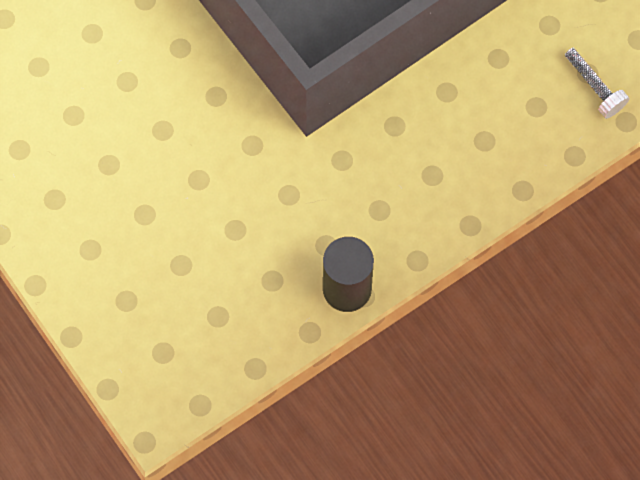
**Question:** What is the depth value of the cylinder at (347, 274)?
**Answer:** I'd estimate 1.48 meters.

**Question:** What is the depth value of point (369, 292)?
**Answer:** I'd estimate 1.52 meters.

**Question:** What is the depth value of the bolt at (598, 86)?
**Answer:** I'd estimate 1.56 meters.

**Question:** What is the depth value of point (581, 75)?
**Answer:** I'd estimate 1.57 meters.

